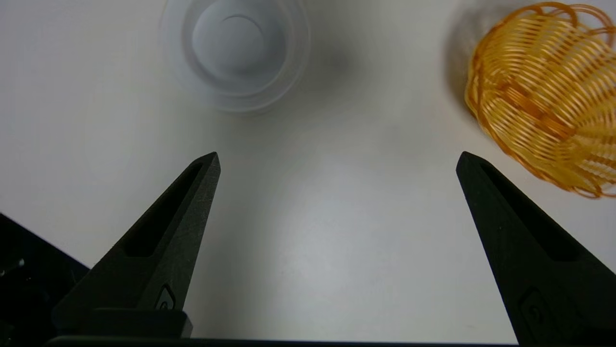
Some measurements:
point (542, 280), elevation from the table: 21.3 cm
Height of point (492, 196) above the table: 18.8 cm
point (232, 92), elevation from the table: 0.0 cm
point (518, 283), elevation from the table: 20.4 cm
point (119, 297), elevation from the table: 21.5 cm
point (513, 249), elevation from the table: 20.1 cm
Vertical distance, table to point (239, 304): 0.0 cm
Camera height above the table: 27.6 cm
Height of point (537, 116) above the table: 2.3 cm
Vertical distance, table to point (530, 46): 2.9 cm
